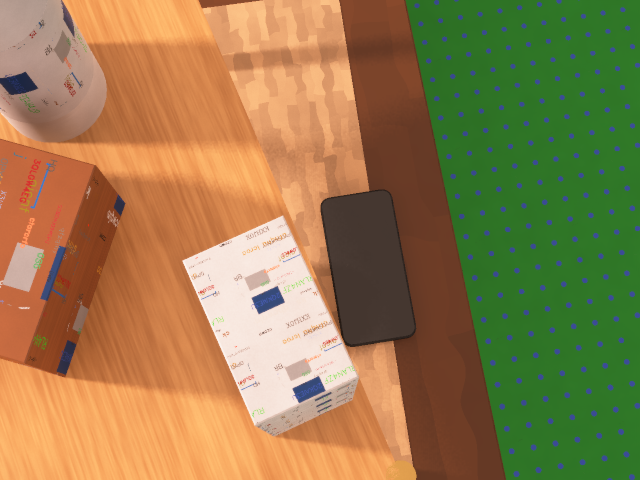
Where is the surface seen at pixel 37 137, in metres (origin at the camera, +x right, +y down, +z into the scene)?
(-0.199, -0.072, 0.688)

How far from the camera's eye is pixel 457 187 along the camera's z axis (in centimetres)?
174.2

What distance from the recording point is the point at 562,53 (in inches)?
70.82

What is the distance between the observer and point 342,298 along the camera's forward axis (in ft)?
3.243

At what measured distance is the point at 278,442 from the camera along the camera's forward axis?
2.122ft

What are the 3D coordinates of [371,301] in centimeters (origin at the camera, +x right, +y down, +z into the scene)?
(5.2, 6.2, 98.7)

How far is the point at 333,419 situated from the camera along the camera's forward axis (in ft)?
2.132

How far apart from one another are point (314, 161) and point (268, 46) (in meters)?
0.140

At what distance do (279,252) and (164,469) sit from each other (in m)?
0.217

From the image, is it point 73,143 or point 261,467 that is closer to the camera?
point 261,467

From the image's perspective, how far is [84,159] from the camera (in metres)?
0.693

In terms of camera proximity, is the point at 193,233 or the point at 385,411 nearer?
the point at 193,233

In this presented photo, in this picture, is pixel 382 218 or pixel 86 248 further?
pixel 382 218

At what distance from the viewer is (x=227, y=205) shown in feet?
2.245

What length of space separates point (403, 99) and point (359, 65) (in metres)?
0.061

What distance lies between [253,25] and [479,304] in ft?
2.614

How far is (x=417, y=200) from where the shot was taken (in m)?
1.021
